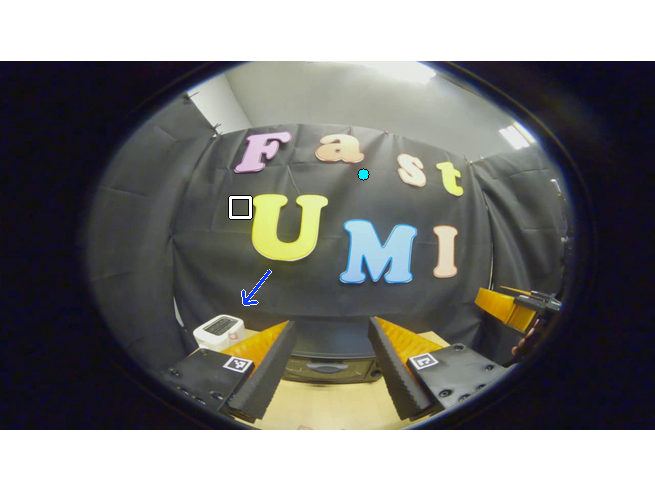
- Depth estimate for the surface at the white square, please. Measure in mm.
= 727
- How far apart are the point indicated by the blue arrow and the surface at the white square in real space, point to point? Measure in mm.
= 565
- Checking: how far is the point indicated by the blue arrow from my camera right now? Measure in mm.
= 734
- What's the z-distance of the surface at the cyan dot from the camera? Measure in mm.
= 763
